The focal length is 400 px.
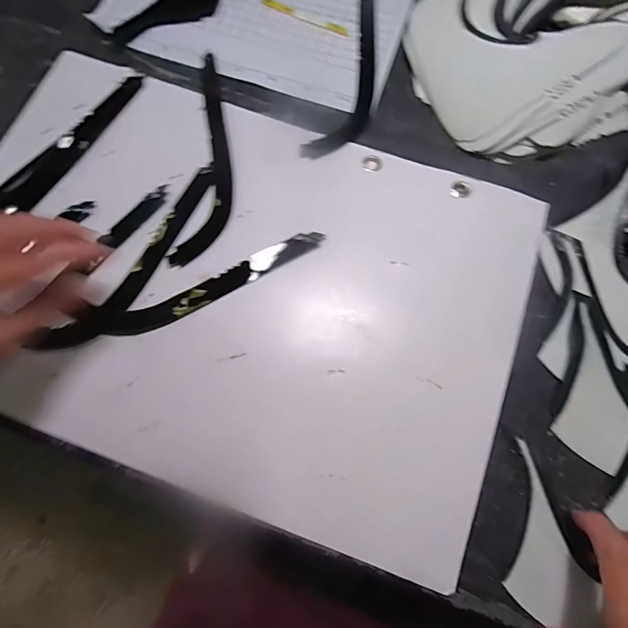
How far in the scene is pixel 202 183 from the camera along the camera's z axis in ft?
1.145

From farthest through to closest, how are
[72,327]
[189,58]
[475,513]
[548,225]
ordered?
[189,58] > [548,225] > [72,327] > [475,513]

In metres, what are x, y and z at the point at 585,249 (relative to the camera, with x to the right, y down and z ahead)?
(0.213, -0.050, 0.328)

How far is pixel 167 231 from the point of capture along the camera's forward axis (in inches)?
13.12

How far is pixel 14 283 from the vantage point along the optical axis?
226 mm

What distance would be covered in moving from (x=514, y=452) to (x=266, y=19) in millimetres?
457

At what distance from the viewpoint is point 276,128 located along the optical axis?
0.367 meters

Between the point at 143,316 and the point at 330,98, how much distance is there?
0.266 m

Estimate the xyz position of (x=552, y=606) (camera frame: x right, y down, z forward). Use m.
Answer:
(0.156, 0.192, 0.262)

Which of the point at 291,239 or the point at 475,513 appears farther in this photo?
the point at 291,239

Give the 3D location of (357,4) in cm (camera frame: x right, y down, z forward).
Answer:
(4.3, -31.7, 42.9)

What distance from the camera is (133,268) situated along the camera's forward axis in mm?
322

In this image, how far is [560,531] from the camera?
0.275 m

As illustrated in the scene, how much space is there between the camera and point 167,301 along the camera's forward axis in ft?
1.038

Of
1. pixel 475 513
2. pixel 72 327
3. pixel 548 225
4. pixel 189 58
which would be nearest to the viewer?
pixel 475 513

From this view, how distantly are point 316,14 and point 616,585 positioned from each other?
20.61 inches

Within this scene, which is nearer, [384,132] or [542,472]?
[542,472]

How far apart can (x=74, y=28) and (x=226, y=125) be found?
0.192m

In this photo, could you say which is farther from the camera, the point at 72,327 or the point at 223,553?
the point at 223,553

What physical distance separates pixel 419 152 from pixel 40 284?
0.320m

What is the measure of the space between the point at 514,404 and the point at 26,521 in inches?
45.76

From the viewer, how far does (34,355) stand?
0.999ft

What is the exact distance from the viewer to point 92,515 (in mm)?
961
